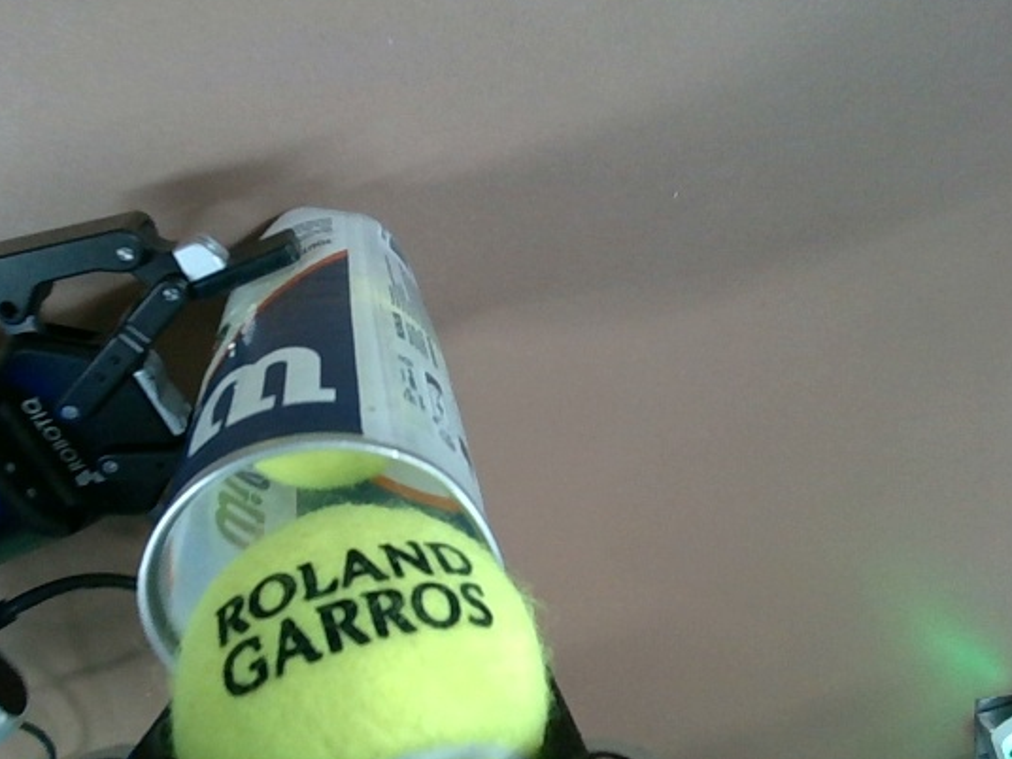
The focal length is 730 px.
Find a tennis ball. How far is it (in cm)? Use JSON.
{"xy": [363, 678], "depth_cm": 10.7}
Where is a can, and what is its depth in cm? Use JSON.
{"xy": [329, 359], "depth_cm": 16.7}
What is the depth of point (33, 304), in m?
0.247
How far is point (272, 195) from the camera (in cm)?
31.0
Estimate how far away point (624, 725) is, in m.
0.509
